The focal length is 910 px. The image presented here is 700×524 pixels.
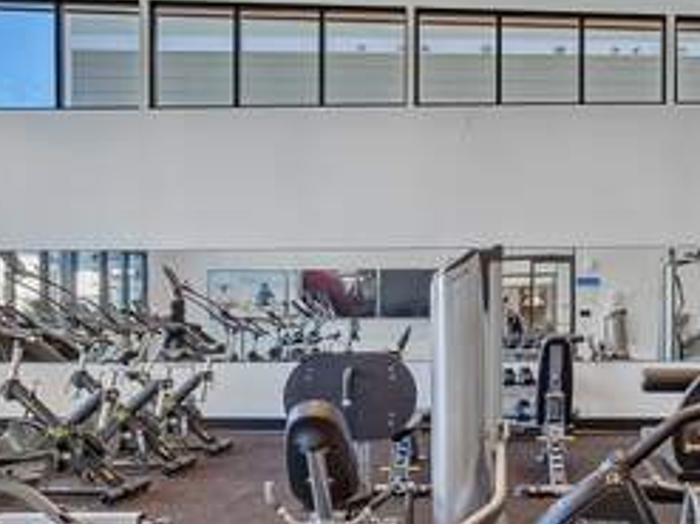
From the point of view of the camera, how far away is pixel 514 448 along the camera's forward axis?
26.0 ft

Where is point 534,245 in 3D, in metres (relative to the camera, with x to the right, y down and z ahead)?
(1.92, -0.17, 9.28)

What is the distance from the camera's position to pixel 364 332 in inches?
374

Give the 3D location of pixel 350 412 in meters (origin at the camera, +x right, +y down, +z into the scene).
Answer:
(0.02, 0.80, 4.82)

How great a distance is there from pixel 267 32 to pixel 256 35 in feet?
0.40

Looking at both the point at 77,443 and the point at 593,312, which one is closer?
the point at 77,443

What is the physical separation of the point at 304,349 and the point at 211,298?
1.11 m

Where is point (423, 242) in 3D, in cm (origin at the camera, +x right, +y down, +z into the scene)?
(79, -19, 945)

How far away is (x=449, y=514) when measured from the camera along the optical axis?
13.3ft

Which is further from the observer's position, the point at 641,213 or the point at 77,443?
the point at 641,213

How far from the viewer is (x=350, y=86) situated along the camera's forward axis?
9789mm

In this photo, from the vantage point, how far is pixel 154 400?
25.5 ft

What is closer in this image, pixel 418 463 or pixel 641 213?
pixel 418 463

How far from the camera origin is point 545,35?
9.54m

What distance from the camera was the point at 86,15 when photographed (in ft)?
33.3

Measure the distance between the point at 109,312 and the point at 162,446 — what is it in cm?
146

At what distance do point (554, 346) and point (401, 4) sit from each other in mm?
4322

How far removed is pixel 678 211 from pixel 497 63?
2.43m

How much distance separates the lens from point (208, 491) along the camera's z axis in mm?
6499

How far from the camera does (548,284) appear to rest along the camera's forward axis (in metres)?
9.27

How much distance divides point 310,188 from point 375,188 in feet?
2.18
